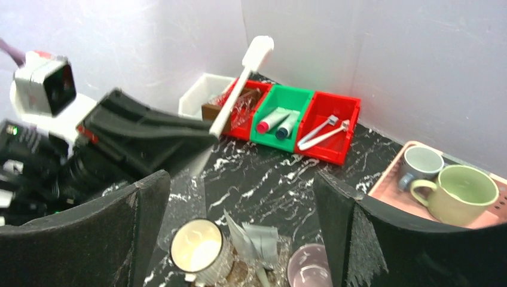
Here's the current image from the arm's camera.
Question: My fingers vs the purple mug seen at 308,266: how far apart, left to right (millimetres)? Just the number. Use signs: + is right.
Answer: +100

Question: Give the distance from the end effector fingertips to the cream mug seen at 198,251. Give it in millimetres. Just the number.
Answer: 315

